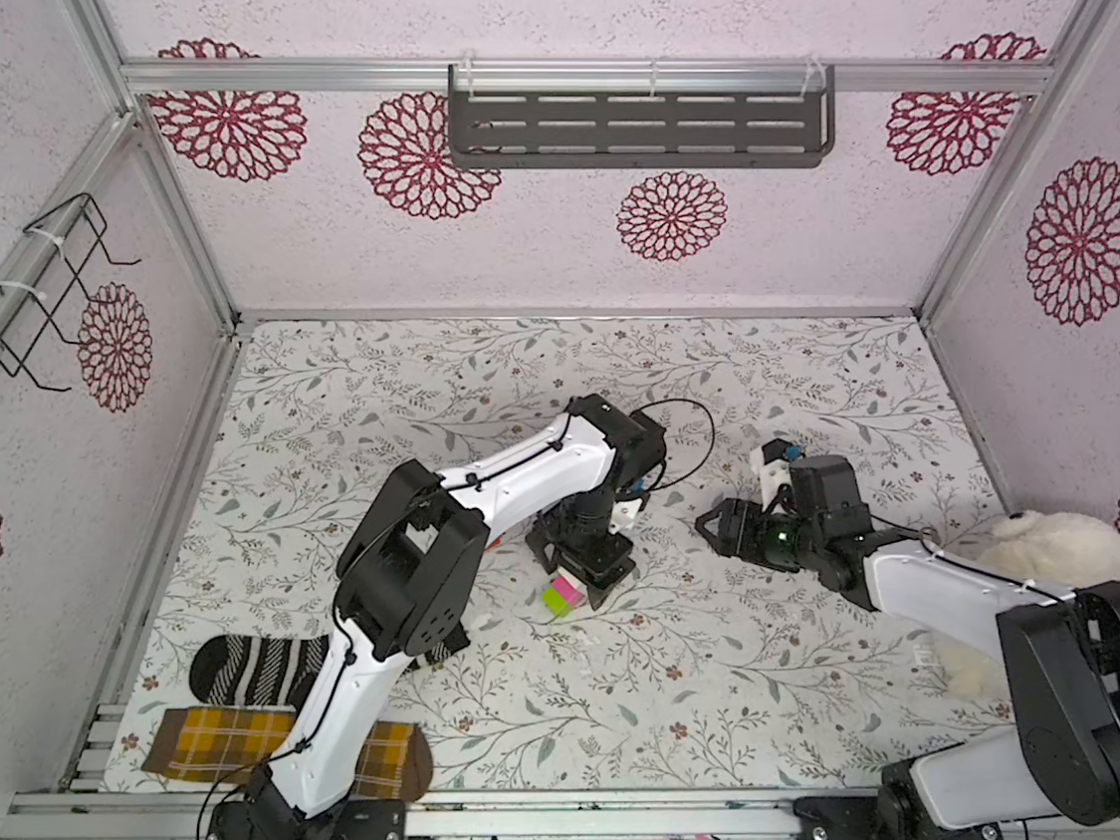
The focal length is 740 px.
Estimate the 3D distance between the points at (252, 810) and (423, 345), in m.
0.703
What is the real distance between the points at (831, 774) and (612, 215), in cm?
79.5
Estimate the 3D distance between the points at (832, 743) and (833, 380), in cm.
54.1
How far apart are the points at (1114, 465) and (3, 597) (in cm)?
126.0
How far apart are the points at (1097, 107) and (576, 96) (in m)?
0.640
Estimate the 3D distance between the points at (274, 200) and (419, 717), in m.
0.752
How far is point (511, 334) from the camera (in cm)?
122.1
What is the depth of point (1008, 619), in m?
0.478
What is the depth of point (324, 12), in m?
0.903
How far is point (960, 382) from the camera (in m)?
1.208
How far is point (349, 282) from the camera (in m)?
1.232
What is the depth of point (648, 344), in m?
1.206
